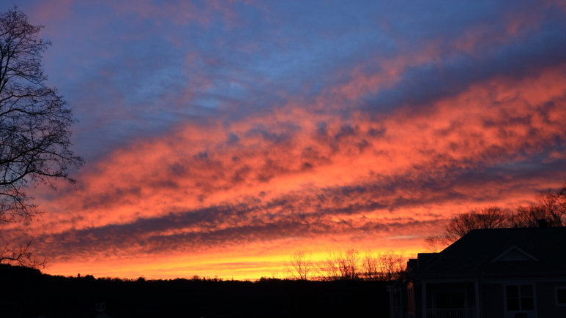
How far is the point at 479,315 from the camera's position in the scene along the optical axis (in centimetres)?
2981

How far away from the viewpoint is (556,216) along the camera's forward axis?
2868 inches

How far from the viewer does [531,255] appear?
3109cm

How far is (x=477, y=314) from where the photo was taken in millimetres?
29506

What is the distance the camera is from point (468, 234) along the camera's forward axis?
36086 millimetres

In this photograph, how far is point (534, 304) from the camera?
30091 millimetres

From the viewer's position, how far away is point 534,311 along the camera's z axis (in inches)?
1181

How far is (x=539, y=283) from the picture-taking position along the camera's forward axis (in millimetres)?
30268
